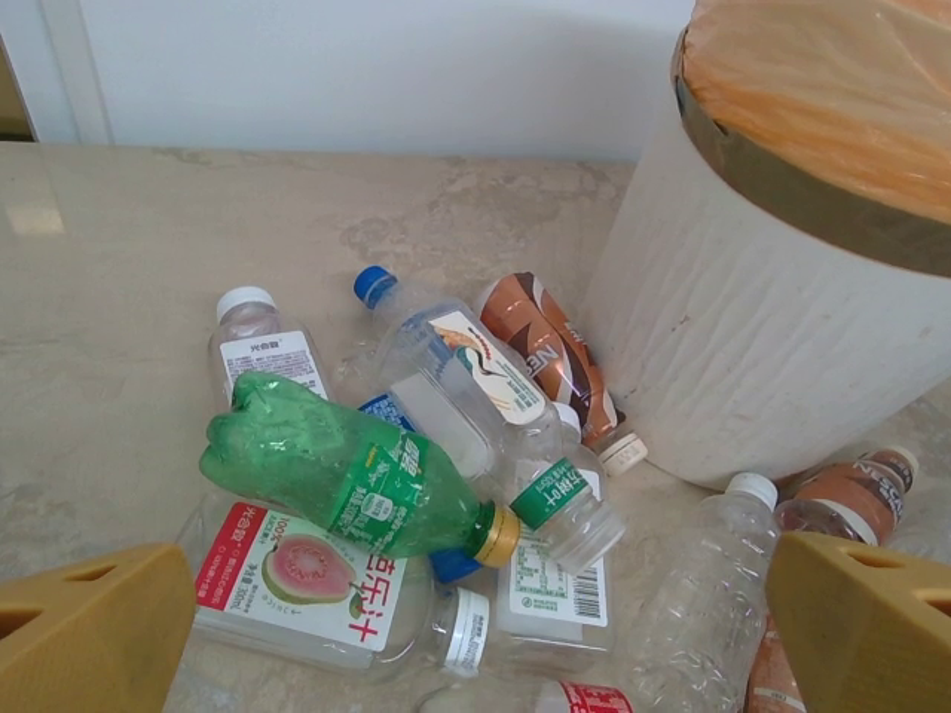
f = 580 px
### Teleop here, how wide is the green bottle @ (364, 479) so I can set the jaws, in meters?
0.056 meters.

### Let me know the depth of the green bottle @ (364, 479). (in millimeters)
265 millimeters.

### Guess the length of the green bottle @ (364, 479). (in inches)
6.3 inches.

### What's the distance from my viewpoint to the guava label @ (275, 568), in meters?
0.274 meters.

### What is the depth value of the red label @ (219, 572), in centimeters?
26.8 centimeters.

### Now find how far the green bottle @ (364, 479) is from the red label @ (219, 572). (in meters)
0.082 meters.

